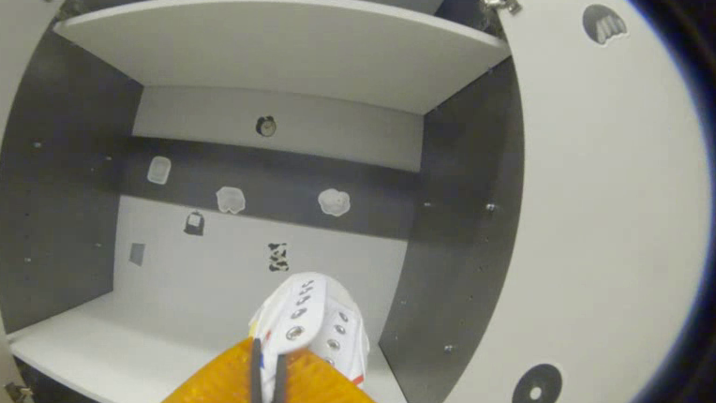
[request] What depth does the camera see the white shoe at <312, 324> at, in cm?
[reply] 13.1 centimetres
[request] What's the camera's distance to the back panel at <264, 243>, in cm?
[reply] 44.1 centimetres
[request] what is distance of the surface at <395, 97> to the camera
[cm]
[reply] 42.8 centimetres
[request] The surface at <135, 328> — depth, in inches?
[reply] 12.3 inches
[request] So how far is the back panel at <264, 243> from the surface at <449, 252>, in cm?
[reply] 27.3 centimetres
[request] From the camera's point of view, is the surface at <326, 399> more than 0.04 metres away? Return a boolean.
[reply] True
